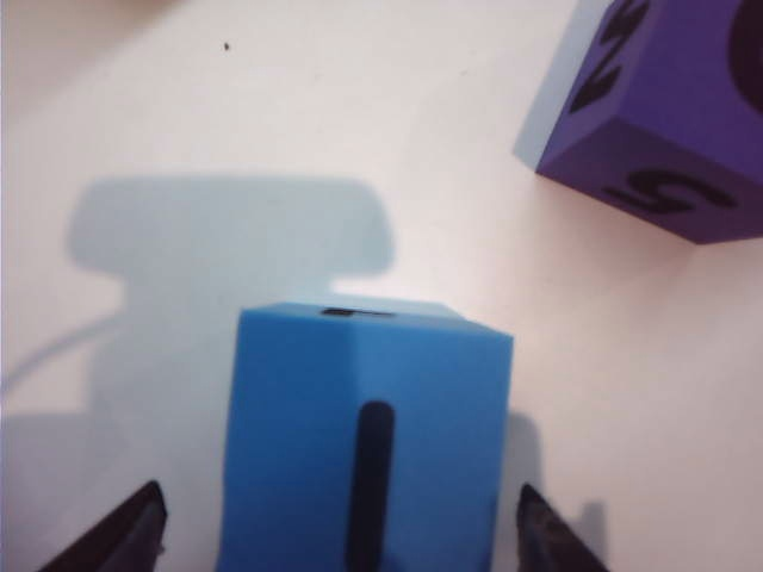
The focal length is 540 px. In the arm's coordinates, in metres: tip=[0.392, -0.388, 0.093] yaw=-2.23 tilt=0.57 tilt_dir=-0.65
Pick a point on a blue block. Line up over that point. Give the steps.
Blue block: at (366, 422)
Going straight down, the gripper lands at: (338, 503)
Offset right in the picture ≈ 0.004 m
Offset up in the picture ≈ 0.014 m
Picture right, in the arm's axes = (cos(yaw), sin(yaw)) = (cos(-2.23), sin(-2.23)) = (-0.612, -0.790)
Picture up, in the arm's axes = (-sin(yaw), cos(yaw)) = (0.790, -0.612)
Move = offset right × picture right + offset up × picture up = 0.004 × (-0.612, -0.790) + 0.014 × (0.790, -0.612) = (0.009, -0.012) m
New position = tip + move = (0.392, -0.388) + (0.009, -0.012) = (0.401, -0.400) m
Length of the move = √(0.009² + (-0.012)²) = 0.015 m
Lined up before moving (within 0.02 m)? 0.015 < 0.02, so yes
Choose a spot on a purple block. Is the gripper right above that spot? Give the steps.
Purple block: at (658, 134)
Going straight down, the gripper lands at: (338, 503)
Offset right in the picture ≈ 0.056 m
Offset up in the picture ≈ 0.067 m
Picture right, in the arm's axes = (cos(yaw), sin(yaw)) = (cos(-2.23), sin(-2.23)) = (-0.612, -0.790)
Picture up, in the arm's axes = (-sin(yaw), cos(yaw)) = (0.790, -0.612)
Move = offset right × picture right + offset up × picture up = 0.056 × (-0.612, -0.790) + 0.067 × (0.790, -0.612) = (0.019, -0.085) m
New position = tip + move = (0.392, -0.388) + (0.019, -0.085) = (0.411, -0.473) m
Length of the move = √(0.019² + (-0.085)²) = 0.087 m
Lined up (within 0.02 m)? 0.087 ≥ 0.02, so no
